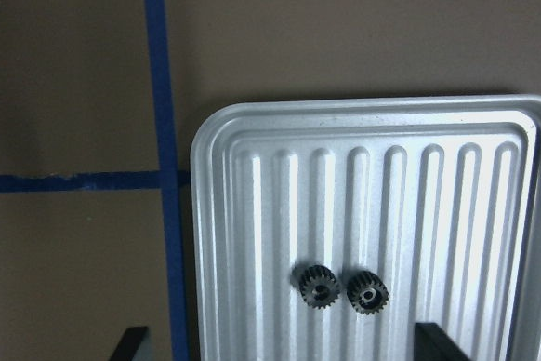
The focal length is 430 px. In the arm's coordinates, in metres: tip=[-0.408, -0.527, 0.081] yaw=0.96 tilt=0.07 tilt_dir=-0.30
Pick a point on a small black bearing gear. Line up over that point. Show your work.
Small black bearing gear: at (318, 283)
Going straight down, the gripper lands at: (264, 249)
Error right in the image ≈ 0.029 m
Error up in the image ≈ -0.017 m
Image right, in the arm's axes = (cos(yaw), sin(yaw)) = (cos(0.96), sin(0.96)) = (0.574, 0.819)
Image up, in the arm's axes = (-sin(yaw), cos(yaw)) = (-0.819, 0.574)
Move = error right × image right + error up × image up = 0.029 × (0.574, 0.819) + (-0.017) × (-0.819, 0.574) = (0.031, 0.014) m
Target = tip + move = (-0.408, -0.527) + (0.031, 0.014) = (-0.377, -0.513) m
Length of the move = √(0.031² + 0.014²) = 0.034 m
Lined up to begin with (within 0.02 m)? 0.034 ≥ 0.02, so no
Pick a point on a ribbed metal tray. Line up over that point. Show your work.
Ribbed metal tray: at (409, 190)
Going straight down, the gripper lands at: (264, 249)
Error right in the image ≈ 0.083 m
Error up in the image ≈ 0.034 m
Image right, in the arm's axes = (cos(yaw), sin(yaw)) = (cos(0.96), sin(0.96)) = (0.574, 0.819)
Image up, in the arm's axes = (-sin(yaw), cos(yaw)) = (-0.819, 0.574)
Move = error right × image right + error up × image up = 0.083 × (0.574, 0.819) + 0.034 × (-0.819, 0.574) = (0.020, 0.087) m
Target = tip + move = (-0.408, -0.527) + (0.020, 0.087) = (-0.388, -0.440) m
Length of the move = √(0.020² + 0.087²) = 0.089 m
Lined up to begin with (within 0.02 m)? 0.089 ≥ 0.02, so no
